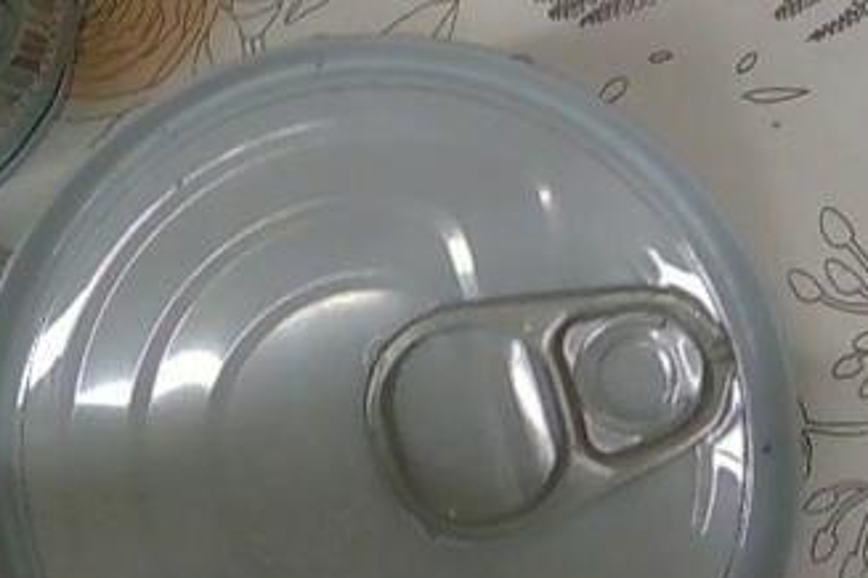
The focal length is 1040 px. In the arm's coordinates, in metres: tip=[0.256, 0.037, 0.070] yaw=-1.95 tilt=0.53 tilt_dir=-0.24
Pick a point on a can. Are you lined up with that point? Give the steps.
Can: pixel (386, 417)
Going straight down, the gripper lands at: (456, 542)
Offset right in the image ≈ -0.006 m
Offset up in the image ≈ 0.013 m
Image right, in the arm's axes = (cos(yaw), sin(yaw)) = (cos(-1.95), sin(-1.95)) = (-0.370, -0.929)
Image up, in the arm's axes = (-sin(yaw), cos(yaw)) = (0.929, -0.370)
Move = offset right · image right + offset up · image up = -0.006 · (-0.370, -0.929) + 0.013 · (0.929, -0.370) = (0.014, 0.001) m
Target = tip + move = (0.256, 0.037) + (0.014, 0.001) = (0.270, 0.038) m
Length of the move = √(0.014² + 0.001²) = 0.014 m
Lined up (within 0.02 m)? 0.014 < 0.02, so yes
